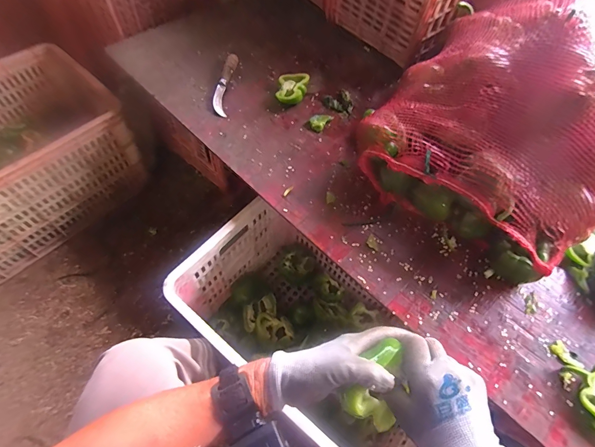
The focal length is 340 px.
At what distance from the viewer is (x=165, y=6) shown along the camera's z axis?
3.794 ft

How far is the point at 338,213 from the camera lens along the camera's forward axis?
634 millimetres

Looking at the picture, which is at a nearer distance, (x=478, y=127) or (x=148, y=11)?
(x=478, y=127)

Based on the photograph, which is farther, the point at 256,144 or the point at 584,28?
the point at 256,144

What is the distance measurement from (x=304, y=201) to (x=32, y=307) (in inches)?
33.78

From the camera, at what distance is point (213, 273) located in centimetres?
74.5

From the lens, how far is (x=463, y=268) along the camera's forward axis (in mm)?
596

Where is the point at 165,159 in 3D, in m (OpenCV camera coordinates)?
(-0.445, -0.215, 1.166)

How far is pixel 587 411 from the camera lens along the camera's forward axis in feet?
1.575

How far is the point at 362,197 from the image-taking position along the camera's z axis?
658mm

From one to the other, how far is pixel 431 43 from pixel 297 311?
74.3cm

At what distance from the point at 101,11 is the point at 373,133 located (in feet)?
3.669

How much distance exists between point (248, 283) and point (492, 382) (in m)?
0.534

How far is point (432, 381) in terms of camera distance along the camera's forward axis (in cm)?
31.3

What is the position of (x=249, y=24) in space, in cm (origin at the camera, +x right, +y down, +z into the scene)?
(-12.9, -53.4, 92.8)

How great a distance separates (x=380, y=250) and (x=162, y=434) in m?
0.420

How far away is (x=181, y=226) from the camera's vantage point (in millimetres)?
1058

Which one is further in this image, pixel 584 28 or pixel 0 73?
pixel 0 73

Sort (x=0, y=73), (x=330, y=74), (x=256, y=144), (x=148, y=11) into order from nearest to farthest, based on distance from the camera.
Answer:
(x=256, y=144), (x=330, y=74), (x=148, y=11), (x=0, y=73)

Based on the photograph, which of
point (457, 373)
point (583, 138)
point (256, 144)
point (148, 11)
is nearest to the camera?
point (457, 373)

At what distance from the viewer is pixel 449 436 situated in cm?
30.2

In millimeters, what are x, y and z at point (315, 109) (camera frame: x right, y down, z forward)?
(42, -260, 789)

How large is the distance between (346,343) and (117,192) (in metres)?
1.005
